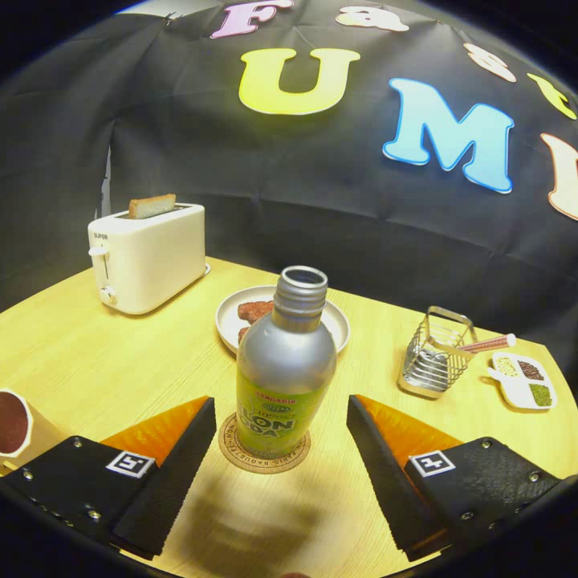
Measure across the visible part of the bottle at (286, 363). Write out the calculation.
True size ≈ 5.5 cm
Endpoints: (237, 363), (336, 363)
Apparent size = 336 − 237 = 99 px
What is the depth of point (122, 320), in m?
0.387
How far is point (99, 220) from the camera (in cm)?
34.3
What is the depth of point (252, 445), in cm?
19.1
